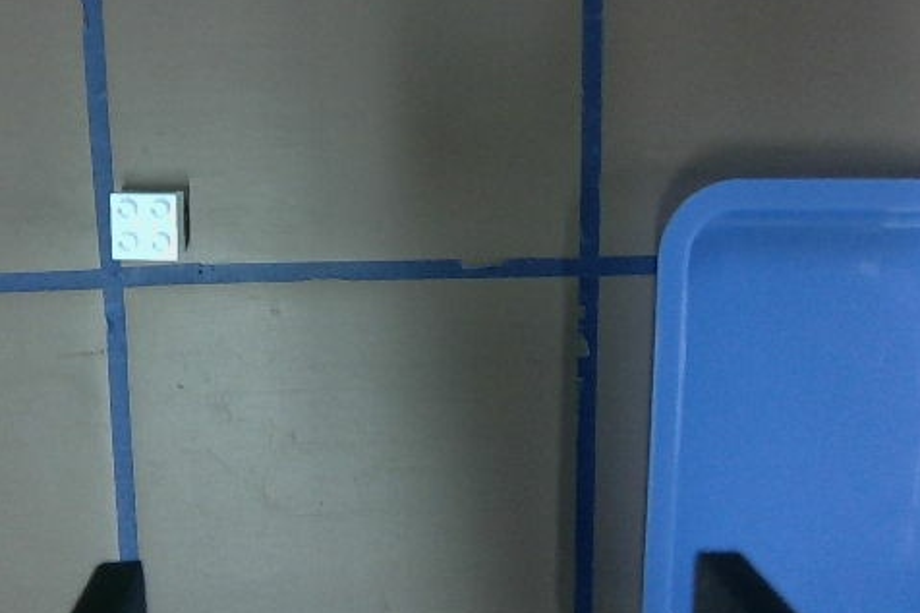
How much distance separates the camera from the blue tray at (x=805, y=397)? Round it. Depth: 39 cm.
Gripper needs to go left or right to reach the blue tray? Right!
